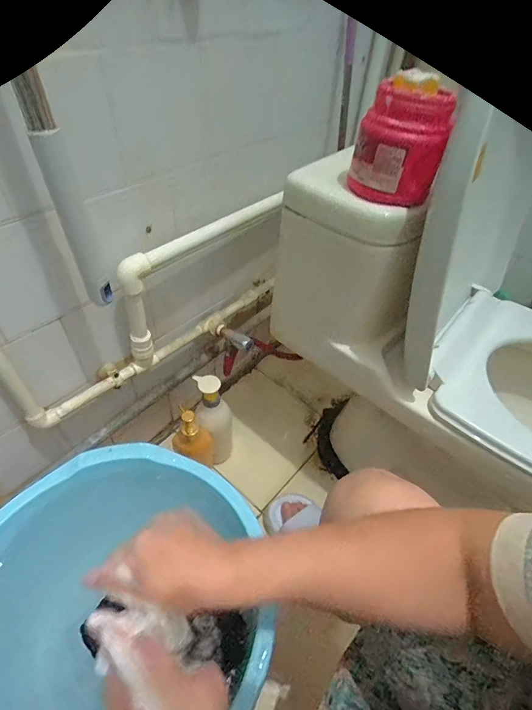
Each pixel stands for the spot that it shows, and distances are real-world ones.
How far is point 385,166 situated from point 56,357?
20.99 inches

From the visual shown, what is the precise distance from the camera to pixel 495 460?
0.497 metres

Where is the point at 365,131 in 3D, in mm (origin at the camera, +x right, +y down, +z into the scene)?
(115, -257, 426)

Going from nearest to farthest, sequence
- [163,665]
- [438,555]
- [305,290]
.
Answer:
[163,665], [438,555], [305,290]

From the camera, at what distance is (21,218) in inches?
17.63

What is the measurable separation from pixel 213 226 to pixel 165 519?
15.28 inches

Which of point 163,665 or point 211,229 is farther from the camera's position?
point 211,229

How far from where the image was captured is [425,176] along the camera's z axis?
0.415 meters

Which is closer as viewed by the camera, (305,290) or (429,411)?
(429,411)

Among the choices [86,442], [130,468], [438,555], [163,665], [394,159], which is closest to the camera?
[163,665]

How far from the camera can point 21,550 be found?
44.9 cm

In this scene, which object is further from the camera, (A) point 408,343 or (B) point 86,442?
(B) point 86,442

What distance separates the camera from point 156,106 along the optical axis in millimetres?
512

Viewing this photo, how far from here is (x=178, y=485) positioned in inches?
20.02

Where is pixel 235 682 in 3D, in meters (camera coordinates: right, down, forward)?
(-0.029, 0.305, 0.346)

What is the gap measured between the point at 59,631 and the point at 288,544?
348mm

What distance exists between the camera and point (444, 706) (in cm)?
32.5

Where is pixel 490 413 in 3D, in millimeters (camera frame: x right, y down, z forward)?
(499, 130, 822)

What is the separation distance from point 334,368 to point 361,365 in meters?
0.068

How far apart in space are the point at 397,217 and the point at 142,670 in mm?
482

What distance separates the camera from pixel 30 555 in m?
0.454

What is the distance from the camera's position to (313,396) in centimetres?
106.7

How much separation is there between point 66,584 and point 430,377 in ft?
1.848
